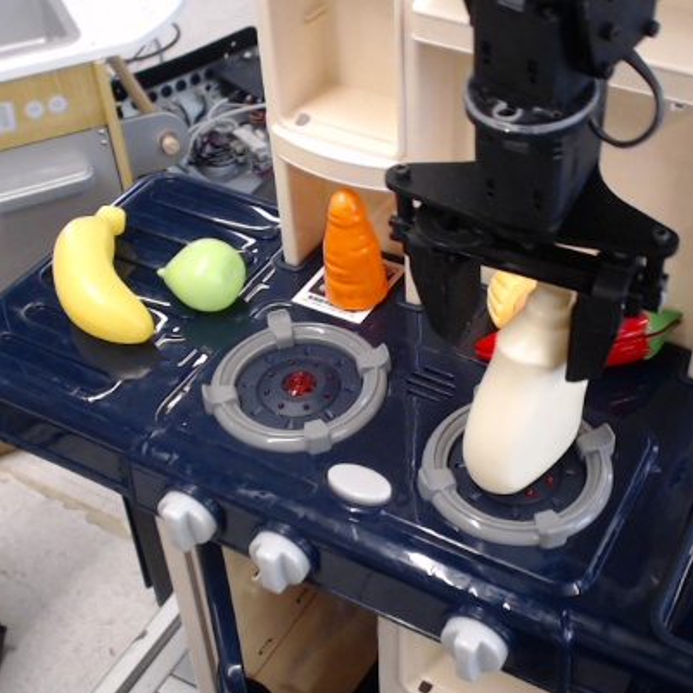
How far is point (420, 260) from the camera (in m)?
0.37
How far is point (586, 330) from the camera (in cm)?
36.2
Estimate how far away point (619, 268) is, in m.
0.35
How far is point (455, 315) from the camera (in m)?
0.40
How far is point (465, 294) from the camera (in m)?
0.41
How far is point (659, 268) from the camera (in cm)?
34.4
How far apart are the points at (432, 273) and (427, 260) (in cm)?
0.6
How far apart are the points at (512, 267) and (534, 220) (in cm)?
3.2
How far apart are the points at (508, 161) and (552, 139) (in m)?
0.02
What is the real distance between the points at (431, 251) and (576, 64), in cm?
8.9
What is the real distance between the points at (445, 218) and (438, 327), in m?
0.05
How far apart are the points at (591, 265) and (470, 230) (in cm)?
4.5
